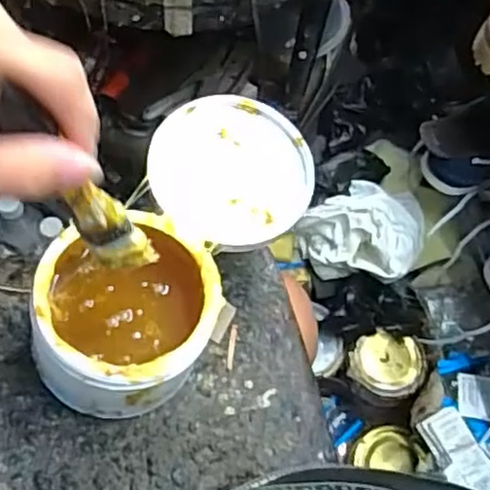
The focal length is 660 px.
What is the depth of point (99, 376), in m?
0.365
